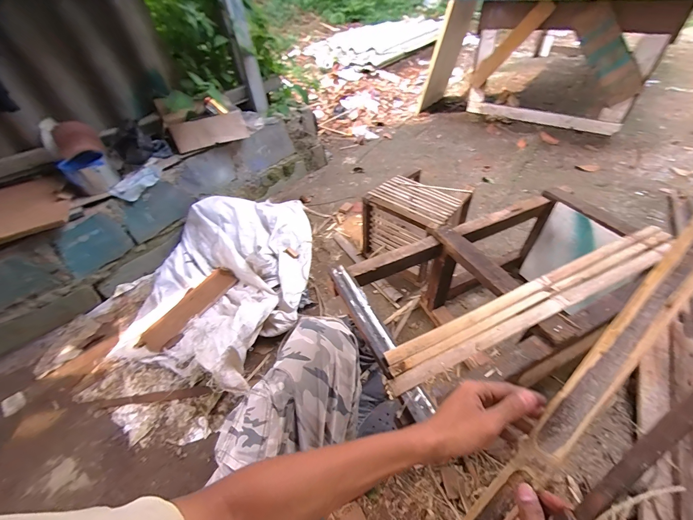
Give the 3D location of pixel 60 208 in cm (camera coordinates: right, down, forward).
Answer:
(-104.6, -18.9, 107.9)

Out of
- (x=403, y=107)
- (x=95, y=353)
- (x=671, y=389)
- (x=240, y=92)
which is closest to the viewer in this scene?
(x=671, y=389)

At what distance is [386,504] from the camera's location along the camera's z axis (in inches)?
28.71

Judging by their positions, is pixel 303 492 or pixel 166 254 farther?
pixel 166 254

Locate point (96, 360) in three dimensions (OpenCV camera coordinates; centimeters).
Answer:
(-90.5, 36.3, 106.8)

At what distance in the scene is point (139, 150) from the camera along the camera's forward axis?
4.105 feet

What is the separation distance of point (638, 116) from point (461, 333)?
2443mm

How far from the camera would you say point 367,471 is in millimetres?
332

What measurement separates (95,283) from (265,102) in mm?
1250

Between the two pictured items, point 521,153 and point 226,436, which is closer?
point 226,436

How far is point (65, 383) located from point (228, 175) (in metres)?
1.036

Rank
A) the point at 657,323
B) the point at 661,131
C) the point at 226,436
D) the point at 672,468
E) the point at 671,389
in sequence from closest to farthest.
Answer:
the point at 657,323 → the point at 226,436 → the point at 672,468 → the point at 671,389 → the point at 661,131

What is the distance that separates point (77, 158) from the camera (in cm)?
111.7

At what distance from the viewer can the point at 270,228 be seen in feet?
4.409

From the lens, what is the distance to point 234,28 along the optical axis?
4.711ft

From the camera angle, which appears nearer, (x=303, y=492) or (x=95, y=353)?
(x=303, y=492)

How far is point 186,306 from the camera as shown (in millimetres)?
1153

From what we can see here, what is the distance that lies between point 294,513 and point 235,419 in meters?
0.188

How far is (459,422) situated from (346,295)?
1.361ft

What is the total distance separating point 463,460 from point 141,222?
1.443 metres

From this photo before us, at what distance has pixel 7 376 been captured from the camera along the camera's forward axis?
3.414 ft

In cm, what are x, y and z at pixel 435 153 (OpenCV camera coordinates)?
(60.0, -71.7, 197.8)

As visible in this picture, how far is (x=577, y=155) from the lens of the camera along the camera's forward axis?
1760mm
